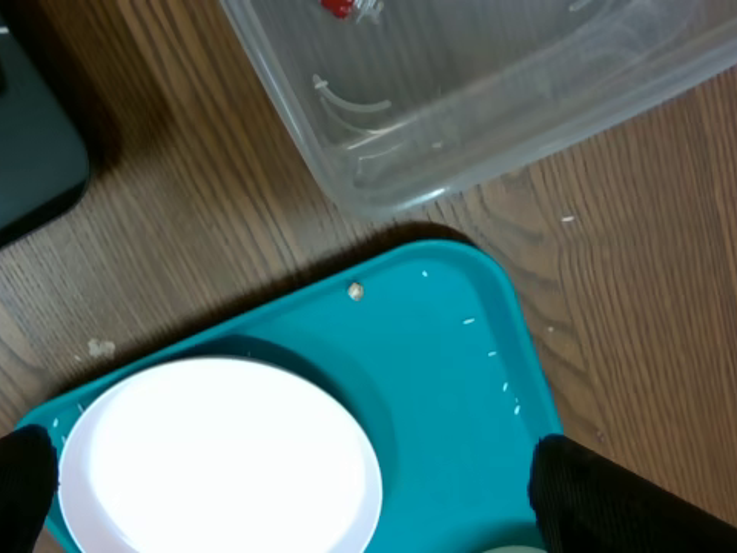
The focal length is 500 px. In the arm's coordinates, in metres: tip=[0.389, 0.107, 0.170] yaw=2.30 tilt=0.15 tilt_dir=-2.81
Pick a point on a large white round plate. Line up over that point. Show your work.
Large white round plate: at (220, 461)
Where the gripper would land: (275, 236)
Gap right in the image ≈ -0.034 m
Gap up in the image ≈ -0.137 m
Image right, in the arm's axes = (cos(yaw), sin(yaw)) = (cos(2.30), sin(2.30)) = (-0.666, 0.746)
Image up, in the arm's axes = (-sin(yaw), cos(yaw)) = (-0.746, -0.666)
Move = gap right × image right + gap up × image up = -0.034 × (-0.666, 0.746) + (-0.137) × (-0.746, -0.666) = (0.125, 0.066) m
Goal = tip + move = (0.389, 0.107) + (0.125, 0.066) = (0.514, 0.173) m
Distance to move = √(0.125² + 0.066²) = 0.141 m
Lined up to begin with (within 0.02 m)? 0.141 ≥ 0.02, so no
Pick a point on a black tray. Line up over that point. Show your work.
Black tray: at (11, 139)
Where the gripper would land: (275, 236)
Gap right in the image ≈ -0.127 m
Gap up in the image ≈ 0.050 m
Image right, in the arm's axes = (cos(yaw), sin(yaw)) = (cos(2.30), sin(2.30)) = (-0.666, 0.746)
Image up, in the arm's axes = (-sin(yaw), cos(yaw)) = (-0.746, -0.666)
Move = gap right × image right + gap up × image up = -0.127 × (-0.666, 0.746) + 0.050 × (-0.746, -0.666) = (0.047, -0.128) m
Goal = tip + move = (0.389, 0.107) + (0.047, -0.128) = (0.436, -0.021) m
Distance to move = √(0.047² + (-0.128)²) = 0.136 m
Lined up to begin with (within 0.02 m)? 0.136 ≥ 0.02, so no
